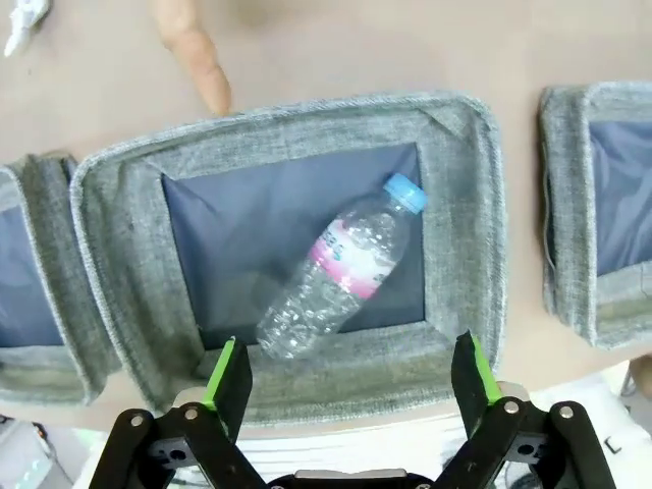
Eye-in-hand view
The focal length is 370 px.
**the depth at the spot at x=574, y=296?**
Approximately 25.9 cm.

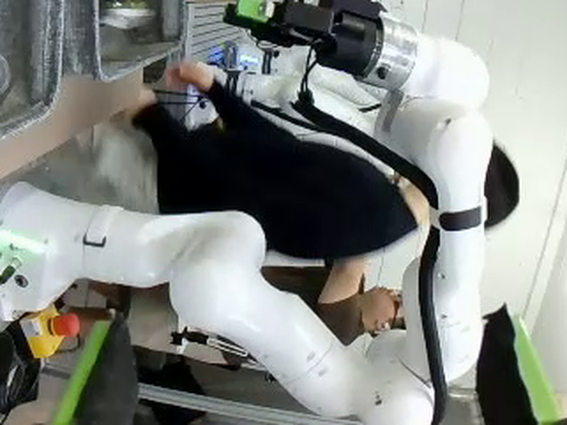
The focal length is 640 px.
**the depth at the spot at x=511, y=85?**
Approximately 351.3 cm.

